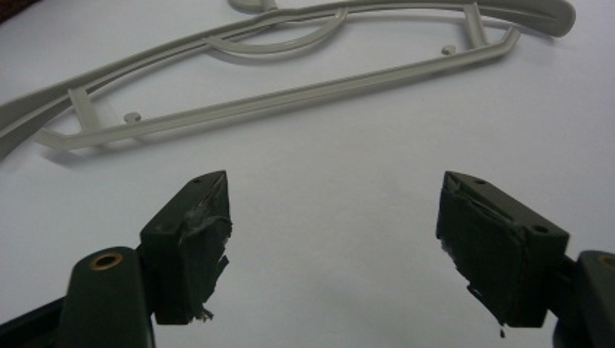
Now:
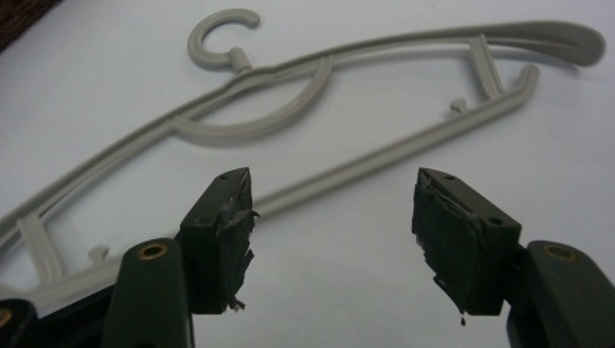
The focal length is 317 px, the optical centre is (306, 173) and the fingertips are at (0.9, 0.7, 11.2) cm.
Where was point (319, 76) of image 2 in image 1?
[334, 19]
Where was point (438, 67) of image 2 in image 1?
[435, 26]
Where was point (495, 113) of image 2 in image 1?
[478, 59]
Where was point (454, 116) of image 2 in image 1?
[443, 57]
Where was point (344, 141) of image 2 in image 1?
[348, 69]
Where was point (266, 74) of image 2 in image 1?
[290, 15]
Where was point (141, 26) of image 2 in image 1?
out of view
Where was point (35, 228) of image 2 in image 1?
[83, 98]
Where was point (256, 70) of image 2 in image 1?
[282, 10]
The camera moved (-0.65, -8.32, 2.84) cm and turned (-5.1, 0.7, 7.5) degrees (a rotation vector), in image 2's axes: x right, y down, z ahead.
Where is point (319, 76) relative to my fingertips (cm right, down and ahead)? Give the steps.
Same point in image 1: (334, 19)
Lens distortion: small
Without the rotation = (334, 19) rotated by (5.1, -0.7, -7.5) degrees = (308, -20)
Shift in y = -20 - 76 = -96 px
Pixels from centre = -20 - 173 = -193 px
Depth = (focal length * move down - pixels from centre * move ahead) / shift = (317 * (-8.32) - (-193) * 2.84) / (-96) = (-2637.44 - (-548.12)) / (-96) = -2089.32 / (-96) = 21.8 cm
Right of the camera = (x - centre x) * depth / focal length = (319 - 306) * 21.8 / 317 = 0.9 cm
Down from the camera = (y - centre y) * depth / focal length = (76 - 173) * 21.8 / 317 = -6.7 cm
Offset = (right, down, depth) - fingertips = (0.9, -6.7, 21.8) - (0.9, 0.7, 11.2) = (0.0, -7.4, 10.6) cm
Between the fingers? no
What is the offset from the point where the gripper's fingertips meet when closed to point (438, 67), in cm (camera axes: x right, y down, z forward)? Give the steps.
Same point in image 1: (435, 26)
Lens distortion: small
Without the rotation = (435, 26) rotated by (5.1, -0.7, -7.5) degrees = (414, -25)
Shift in y = -25 - 67 = -92 px
Pixels from centre = -25 - 173 = -198 px
Depth = (focal length * move down - pixels from centre * move ahead) / shift = (317 * (-8.32) - (-198) * 2.84) / (-92) = (-2637.44 - (-562.32)) / (-92) = -2075.12 / (-92) = 22.6 cm
Right of the camera: about 9.5 cm
Down from the camera: about -7.7 cm
Offset = (right, down, depth) - fingertips = (9.5, -7.7, 22.6) - (0.9, 0.7, 11.2) = (8.6, -8.4, 11.4) cm
Between the fingers? no
